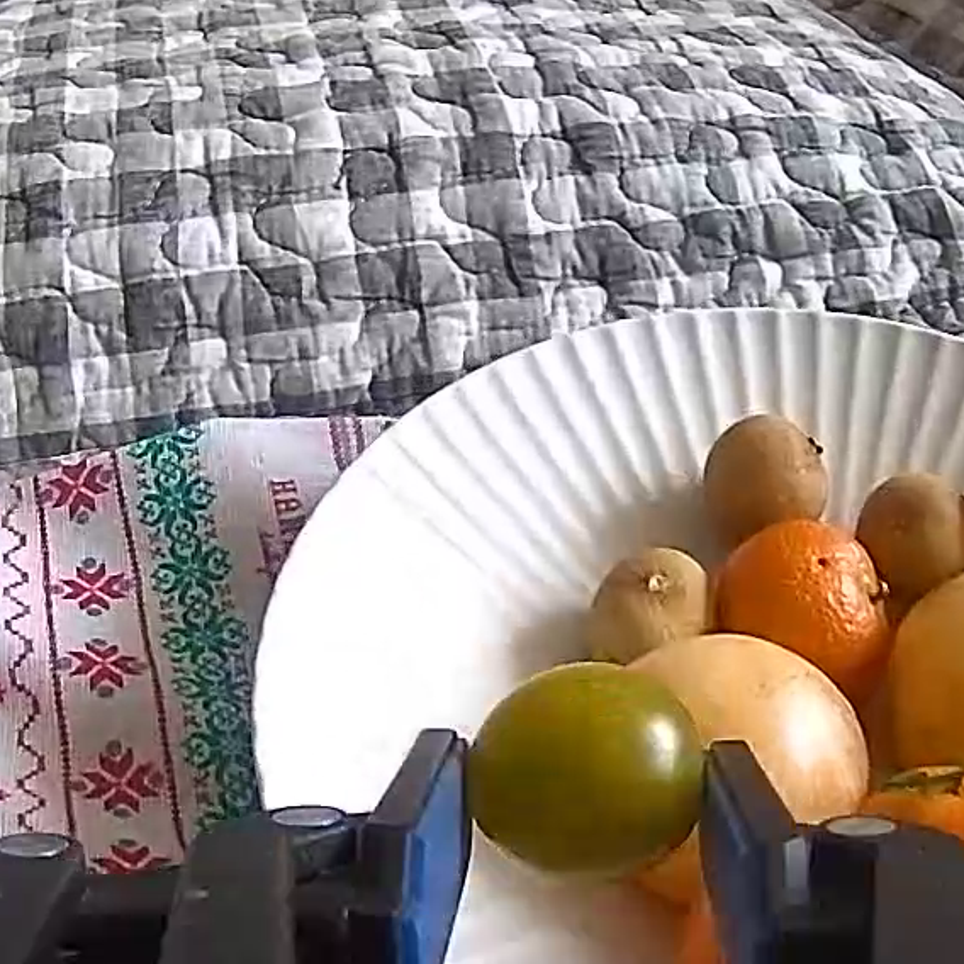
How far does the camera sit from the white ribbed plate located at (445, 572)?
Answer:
10 inches or so.
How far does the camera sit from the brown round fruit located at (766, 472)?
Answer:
10 inches or so.
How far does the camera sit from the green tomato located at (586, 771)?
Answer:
5 inches or so.
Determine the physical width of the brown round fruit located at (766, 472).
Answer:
It measures about 1 inch.
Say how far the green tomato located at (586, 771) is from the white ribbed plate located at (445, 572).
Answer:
Close to 4 inches.
